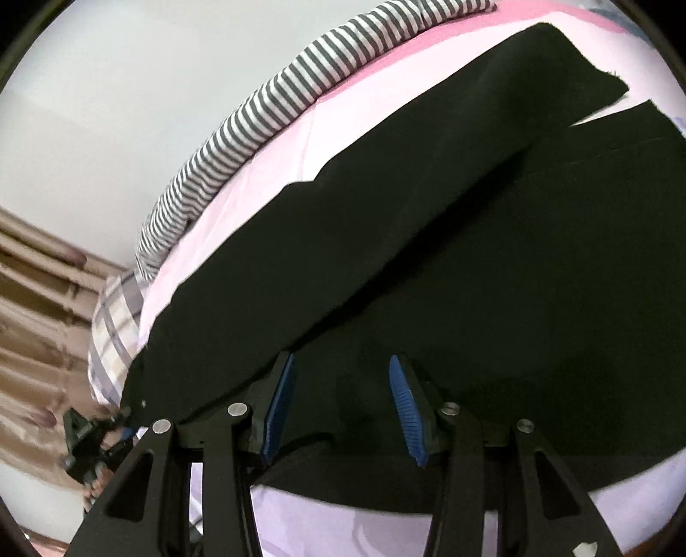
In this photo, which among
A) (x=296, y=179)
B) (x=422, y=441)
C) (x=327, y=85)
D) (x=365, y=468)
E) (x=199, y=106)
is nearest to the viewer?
(x=422, y=441)

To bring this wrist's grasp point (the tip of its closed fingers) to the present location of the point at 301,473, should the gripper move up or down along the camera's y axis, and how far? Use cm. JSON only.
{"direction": "down", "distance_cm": 8.8}

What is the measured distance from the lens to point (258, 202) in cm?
31.9

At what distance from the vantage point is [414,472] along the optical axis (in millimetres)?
108

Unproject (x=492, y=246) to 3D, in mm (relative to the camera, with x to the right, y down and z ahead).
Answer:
(80, -23, 123)

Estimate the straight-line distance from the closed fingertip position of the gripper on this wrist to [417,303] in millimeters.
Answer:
51

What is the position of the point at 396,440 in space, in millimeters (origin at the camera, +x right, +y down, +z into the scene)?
(29, 79, 121)

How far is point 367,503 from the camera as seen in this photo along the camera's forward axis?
0.379ft

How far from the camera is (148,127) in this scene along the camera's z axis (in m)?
0.422

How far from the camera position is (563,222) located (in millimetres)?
99

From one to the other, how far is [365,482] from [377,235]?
15.1 centimetres

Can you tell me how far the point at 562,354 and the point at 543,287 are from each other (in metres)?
0.034

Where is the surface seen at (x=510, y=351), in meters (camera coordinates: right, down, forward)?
(0.079, 0.028, 0.103)

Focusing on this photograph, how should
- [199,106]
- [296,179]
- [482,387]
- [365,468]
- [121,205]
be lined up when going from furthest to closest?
[121,205] → [199,106] → [296,179] → [365,468] → [482,387]

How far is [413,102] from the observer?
0.591 ft

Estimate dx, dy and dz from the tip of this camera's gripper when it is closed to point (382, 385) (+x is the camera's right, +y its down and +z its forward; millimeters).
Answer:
(21, 15, 8)

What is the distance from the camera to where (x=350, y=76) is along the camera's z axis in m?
0.311

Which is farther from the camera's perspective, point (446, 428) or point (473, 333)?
point (473, 333)

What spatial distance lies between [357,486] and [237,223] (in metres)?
0.337

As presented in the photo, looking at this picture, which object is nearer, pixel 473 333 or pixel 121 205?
pixel 473 333

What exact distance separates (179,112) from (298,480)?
694 millimetres

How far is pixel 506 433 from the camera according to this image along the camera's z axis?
63 mm

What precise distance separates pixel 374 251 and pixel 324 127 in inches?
8.76

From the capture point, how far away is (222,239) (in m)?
0.359

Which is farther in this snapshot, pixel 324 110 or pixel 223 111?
pixel 223 111

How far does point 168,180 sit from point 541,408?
0.854 m

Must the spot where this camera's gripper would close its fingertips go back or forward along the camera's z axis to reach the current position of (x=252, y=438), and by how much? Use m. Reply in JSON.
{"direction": "back", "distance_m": 0.063}
